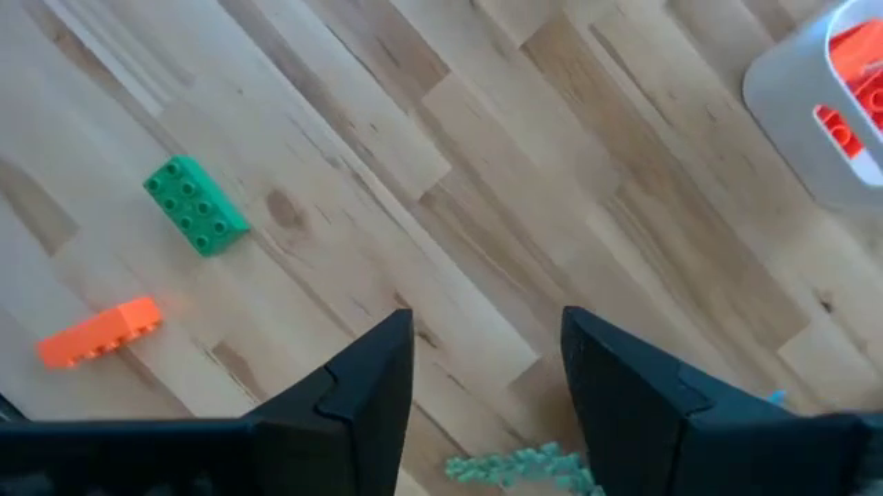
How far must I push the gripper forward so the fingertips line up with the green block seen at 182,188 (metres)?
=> 0.194
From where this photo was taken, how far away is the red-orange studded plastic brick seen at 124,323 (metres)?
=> 0.294
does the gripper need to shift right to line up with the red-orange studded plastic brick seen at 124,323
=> no
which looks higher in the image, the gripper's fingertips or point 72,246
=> point 72,246
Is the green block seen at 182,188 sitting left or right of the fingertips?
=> left
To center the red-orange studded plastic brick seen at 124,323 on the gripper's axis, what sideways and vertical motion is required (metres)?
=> left by 0.226 / down by 0.094
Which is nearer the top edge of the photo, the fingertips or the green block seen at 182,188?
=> the green block seen at 182,188
